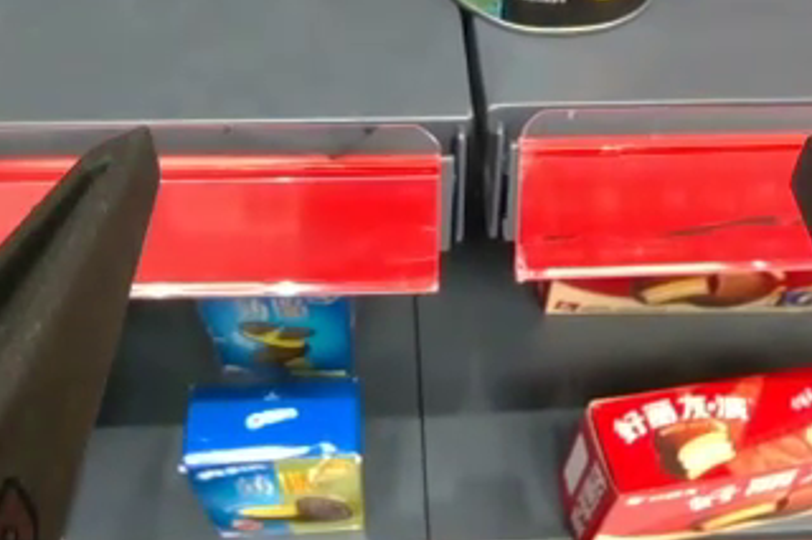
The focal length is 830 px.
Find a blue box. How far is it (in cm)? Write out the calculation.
Location: (270, 467)
Endpoints: (181, 462), (358, 454)
Size in pixels = sqrt((358 - 181)^2 + (462 - 454)^2) = 177 px
Physical size: about 9.2 cm
Depth = focal length * physical size / size in pixels = 830 * 9.2 / 177 = 43.1 cm
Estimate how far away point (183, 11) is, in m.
0.237
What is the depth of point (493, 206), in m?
0.221
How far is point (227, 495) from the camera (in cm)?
46.0
